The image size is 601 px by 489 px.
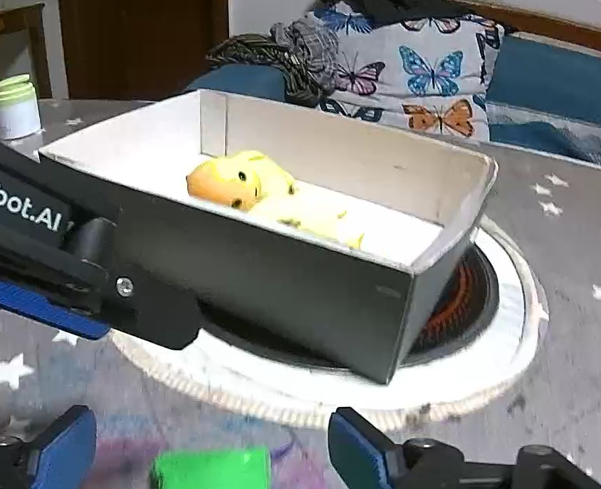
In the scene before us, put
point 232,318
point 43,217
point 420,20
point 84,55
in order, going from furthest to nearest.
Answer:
point 84,55 > point 420,20 > point 232,318 > point 43,217

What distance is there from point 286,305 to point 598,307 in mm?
230

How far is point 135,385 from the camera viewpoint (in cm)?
25.0

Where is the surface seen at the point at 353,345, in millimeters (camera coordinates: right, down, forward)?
(28, 51, 267)

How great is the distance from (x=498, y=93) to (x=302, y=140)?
1.575m

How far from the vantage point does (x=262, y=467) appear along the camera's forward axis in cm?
19.1

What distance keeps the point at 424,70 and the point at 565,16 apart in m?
1.112

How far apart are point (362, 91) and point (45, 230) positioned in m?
1.626

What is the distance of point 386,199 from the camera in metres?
0.431

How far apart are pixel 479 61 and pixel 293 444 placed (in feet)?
5.368

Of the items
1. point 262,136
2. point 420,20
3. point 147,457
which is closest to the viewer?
point 147,457

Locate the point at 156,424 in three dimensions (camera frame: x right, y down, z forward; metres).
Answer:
(-0.065, 0.083, 0.229)

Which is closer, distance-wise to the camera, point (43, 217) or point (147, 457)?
point (43, 217)

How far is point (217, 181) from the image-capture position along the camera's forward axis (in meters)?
0.327

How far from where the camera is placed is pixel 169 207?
28.9cm

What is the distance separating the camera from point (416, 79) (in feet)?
5.243

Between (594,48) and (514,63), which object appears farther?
(594,48)

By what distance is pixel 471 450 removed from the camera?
0.227m

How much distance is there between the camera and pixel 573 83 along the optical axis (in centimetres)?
169.7

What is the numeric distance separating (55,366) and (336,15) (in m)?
1.665

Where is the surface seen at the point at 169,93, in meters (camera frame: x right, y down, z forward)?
(-0.613, -0.740, 2.437)

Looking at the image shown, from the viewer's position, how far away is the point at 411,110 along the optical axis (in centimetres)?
159.6

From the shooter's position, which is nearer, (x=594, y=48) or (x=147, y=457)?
(x=147, y=457)
